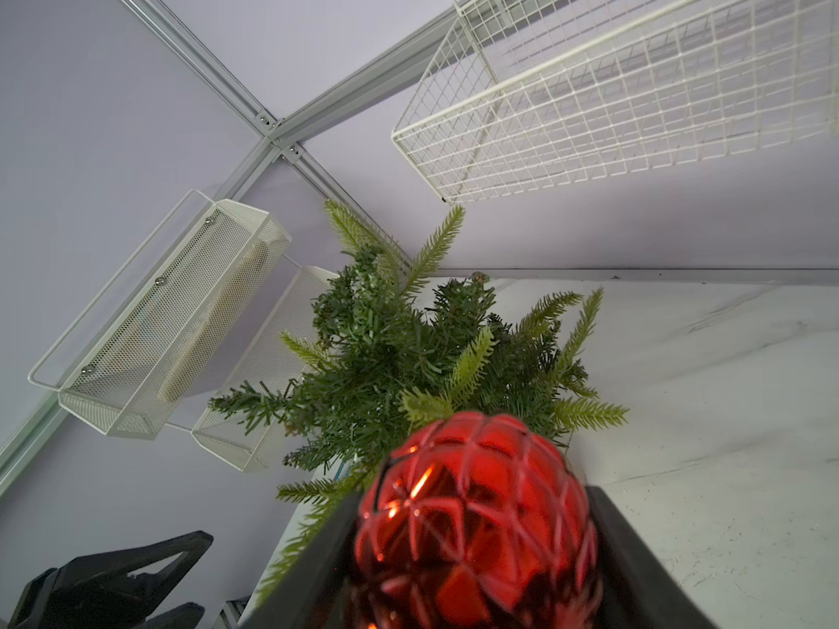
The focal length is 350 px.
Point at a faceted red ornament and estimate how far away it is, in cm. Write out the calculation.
Pixel: (475, 540)
Endpoints: (359, 520), (590, 520)
Size in the image = 590 - 359 = 231 px
Physical size ~ 4.6 cm
Distance = focal length * physical size / size in the image = 350 * 4.6 / 231 = 7.0 cm
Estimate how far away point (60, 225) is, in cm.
47.7
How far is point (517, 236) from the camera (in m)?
0.634
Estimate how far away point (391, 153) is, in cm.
59.0
